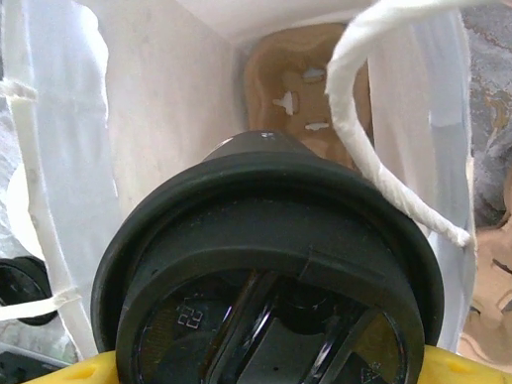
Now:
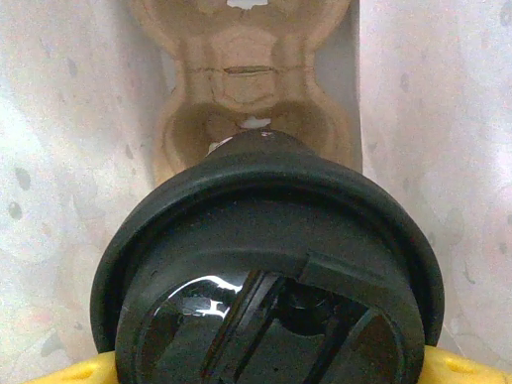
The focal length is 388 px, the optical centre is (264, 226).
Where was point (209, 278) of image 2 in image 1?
moved
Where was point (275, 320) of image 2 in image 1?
moved
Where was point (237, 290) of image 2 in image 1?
moved
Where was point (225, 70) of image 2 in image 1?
hidden
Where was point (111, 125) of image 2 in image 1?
hidden
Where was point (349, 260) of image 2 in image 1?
on the gripper
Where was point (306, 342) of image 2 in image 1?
moved
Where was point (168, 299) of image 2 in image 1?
moved
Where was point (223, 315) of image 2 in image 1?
moved
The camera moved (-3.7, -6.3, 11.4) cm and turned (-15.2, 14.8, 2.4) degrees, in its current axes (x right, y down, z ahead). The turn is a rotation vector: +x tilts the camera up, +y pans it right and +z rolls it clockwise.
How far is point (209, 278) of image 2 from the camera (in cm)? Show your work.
Same point in image 1: it moved, so can't triangulate
Depth by eye: about 7.2 cm
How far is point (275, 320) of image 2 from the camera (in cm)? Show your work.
Same point in image 1: it moved, so can't triangulate
Depth by eye: about 7.6 cm
